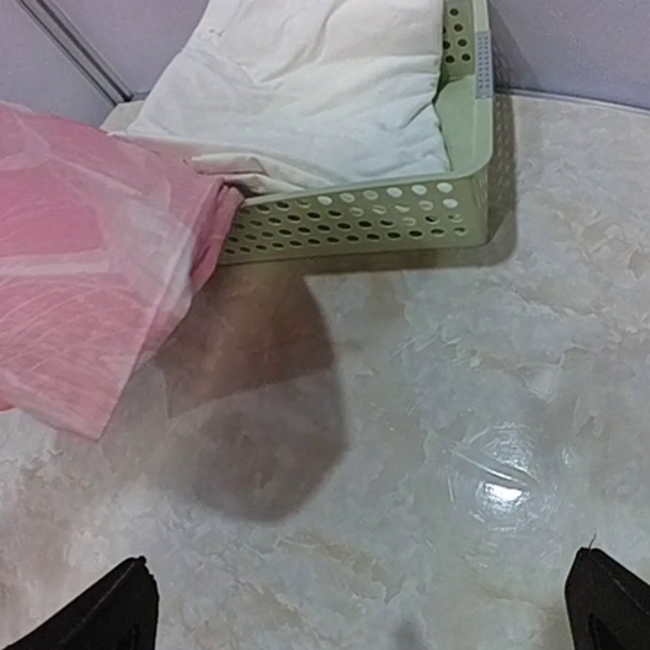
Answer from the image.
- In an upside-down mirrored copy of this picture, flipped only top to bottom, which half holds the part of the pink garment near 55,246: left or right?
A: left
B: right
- A
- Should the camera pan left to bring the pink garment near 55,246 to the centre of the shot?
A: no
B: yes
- B
